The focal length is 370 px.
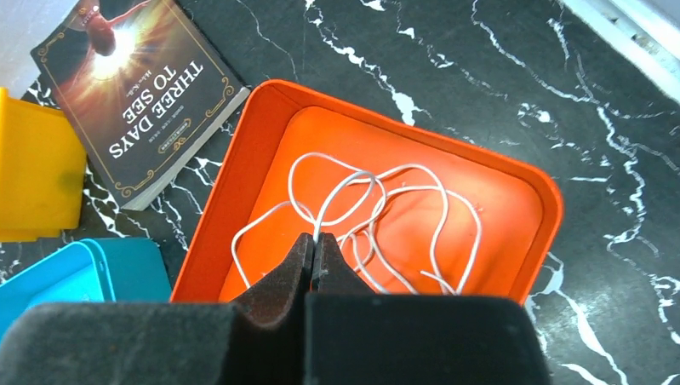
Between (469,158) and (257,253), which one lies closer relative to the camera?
(469,158)

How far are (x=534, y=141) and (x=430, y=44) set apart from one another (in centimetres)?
9.3

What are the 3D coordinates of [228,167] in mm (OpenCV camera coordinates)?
(-70, -16, 232)

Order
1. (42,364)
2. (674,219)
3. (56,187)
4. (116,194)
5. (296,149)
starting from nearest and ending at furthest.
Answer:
(42,364)
(674,219)
(296,149)
(116,194)
(56,187)

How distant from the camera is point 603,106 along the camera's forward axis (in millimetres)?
214

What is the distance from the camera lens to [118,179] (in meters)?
0.308

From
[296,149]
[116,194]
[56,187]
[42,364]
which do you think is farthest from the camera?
[56,187]

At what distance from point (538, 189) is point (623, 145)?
52 mm

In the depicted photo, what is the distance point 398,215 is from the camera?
0.803ft

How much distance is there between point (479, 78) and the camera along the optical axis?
23.8 centimetres

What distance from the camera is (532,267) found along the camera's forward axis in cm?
17.6

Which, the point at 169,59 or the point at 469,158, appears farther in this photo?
the point at 169,59

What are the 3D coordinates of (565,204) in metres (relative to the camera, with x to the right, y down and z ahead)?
(0.132, 0.007, 0.216)

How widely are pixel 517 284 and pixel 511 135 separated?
0.090 metres

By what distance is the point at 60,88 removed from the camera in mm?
346

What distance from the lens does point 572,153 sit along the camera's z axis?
21.7cm

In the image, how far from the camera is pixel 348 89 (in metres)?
0.268

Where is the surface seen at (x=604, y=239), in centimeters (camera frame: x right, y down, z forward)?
(15.0, 2.7, 20.8)

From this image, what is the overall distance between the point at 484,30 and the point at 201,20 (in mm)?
232

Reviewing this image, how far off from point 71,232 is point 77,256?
6.9cm

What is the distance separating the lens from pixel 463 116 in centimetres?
23.9

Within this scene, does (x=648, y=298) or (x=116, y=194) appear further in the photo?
(x=116, y=194)
